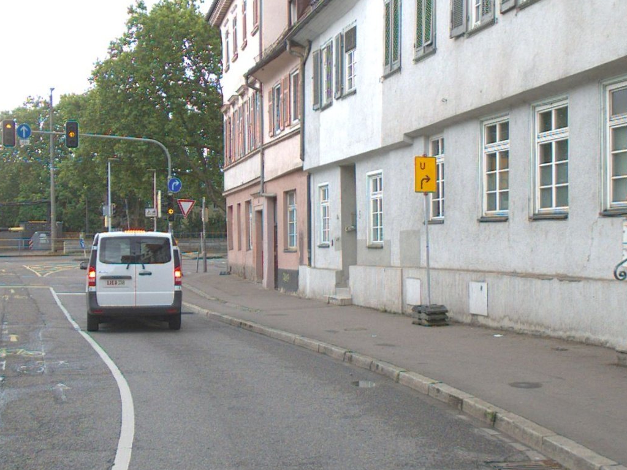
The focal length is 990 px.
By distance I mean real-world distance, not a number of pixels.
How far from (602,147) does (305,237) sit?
16390 millimetres

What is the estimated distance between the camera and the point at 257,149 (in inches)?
1413

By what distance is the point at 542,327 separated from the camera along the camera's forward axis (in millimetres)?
15122

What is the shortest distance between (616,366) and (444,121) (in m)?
7.96

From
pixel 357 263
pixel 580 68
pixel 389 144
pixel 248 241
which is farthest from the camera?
pixel 248 241

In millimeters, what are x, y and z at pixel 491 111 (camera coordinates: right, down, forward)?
(3033, -1998, 17030)

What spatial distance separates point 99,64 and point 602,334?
55583 mm

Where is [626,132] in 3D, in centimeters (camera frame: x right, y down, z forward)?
(414, -130, 1336)

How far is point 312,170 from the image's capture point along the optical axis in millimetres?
28144

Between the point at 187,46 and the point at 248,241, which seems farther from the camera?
the point at 187,46

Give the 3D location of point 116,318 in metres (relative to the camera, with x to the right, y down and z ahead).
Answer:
(-3.73, 1.51, 18.63)

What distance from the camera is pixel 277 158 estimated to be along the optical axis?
3227 centimetres

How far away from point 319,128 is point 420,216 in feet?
24.9

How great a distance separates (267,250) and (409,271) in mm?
13738

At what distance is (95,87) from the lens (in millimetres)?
64845

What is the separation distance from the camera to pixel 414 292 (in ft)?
67.0

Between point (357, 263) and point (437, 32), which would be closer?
point (437, 32)

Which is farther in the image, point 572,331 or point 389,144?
point 389,144

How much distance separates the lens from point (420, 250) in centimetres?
2031

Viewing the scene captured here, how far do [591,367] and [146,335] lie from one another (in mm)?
9104

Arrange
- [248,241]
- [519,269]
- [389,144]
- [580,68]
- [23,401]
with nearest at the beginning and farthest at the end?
[23,401] < [580,68] < [519,269] < [389,144] < [248,241]

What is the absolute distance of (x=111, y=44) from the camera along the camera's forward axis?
6679 cm

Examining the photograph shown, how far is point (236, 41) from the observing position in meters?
40.4
